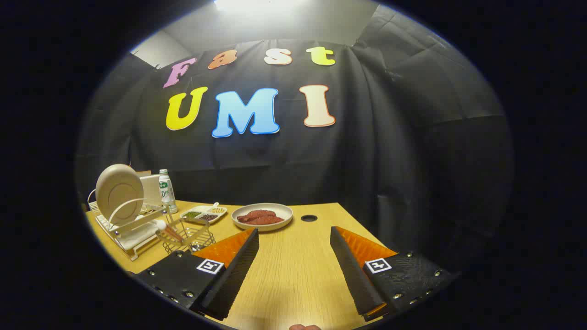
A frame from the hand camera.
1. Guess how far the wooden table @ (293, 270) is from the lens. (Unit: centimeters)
21.5 cm
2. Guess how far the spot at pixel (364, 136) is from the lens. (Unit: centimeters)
73.7 cm
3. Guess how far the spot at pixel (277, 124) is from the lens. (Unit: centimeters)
74.1 cm
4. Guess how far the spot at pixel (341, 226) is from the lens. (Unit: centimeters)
40.2 cm
